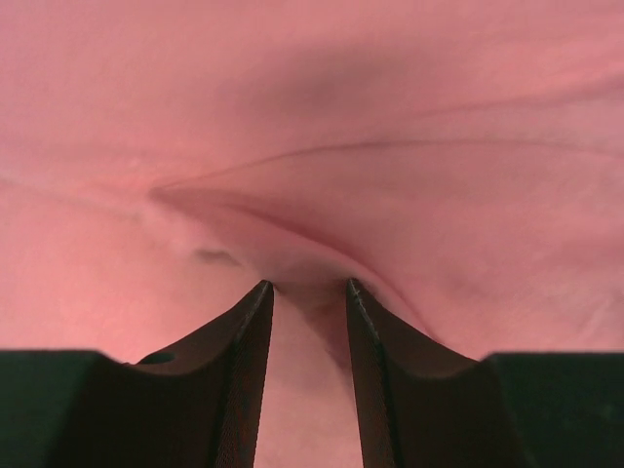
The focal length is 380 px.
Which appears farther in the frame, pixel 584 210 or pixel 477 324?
pixel 477 324

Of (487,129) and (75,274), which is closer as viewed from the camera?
(487,129)

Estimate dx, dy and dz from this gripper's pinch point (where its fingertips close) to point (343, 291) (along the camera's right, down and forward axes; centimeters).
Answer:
(1.5, 0.4, 1.8)

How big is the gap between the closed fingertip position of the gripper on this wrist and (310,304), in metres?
0.026

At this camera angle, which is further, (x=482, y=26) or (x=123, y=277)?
(x=123, y=277)

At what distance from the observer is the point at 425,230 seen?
0.154 metres

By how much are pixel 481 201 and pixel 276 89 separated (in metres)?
0.090

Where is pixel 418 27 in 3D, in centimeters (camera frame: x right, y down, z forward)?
(3.7, -7.3, 13.2)

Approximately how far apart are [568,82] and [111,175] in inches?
7.21

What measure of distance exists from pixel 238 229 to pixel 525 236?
0.381ft

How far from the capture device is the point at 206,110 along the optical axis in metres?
0.153

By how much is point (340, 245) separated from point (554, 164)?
8.5 cm

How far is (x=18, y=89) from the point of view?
6.44 inches

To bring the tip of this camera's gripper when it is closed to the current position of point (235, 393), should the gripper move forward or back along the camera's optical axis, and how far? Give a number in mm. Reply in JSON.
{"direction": "back", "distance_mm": 72}

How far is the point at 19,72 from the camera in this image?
0.161 m

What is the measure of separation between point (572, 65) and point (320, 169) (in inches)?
3.69

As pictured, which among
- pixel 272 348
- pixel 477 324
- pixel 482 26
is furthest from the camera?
pixel 272 348

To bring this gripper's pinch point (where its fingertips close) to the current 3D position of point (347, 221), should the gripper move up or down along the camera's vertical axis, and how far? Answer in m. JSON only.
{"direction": "up", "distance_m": 0.026}

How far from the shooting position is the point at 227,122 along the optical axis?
0.153 meters

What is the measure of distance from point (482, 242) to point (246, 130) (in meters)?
0.104

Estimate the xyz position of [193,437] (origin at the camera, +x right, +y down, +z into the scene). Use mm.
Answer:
(-19, 31, 59)

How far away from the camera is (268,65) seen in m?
0.144

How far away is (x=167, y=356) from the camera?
0.247 ft

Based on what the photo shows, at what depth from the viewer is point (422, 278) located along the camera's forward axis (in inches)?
6.31

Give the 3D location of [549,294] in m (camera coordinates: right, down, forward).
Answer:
(0.096, 0.023, 0.153)

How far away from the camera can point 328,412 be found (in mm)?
190

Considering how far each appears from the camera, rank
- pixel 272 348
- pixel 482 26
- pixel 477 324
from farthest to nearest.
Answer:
pixel 272 348, pixel 477 324, pixel 482 26
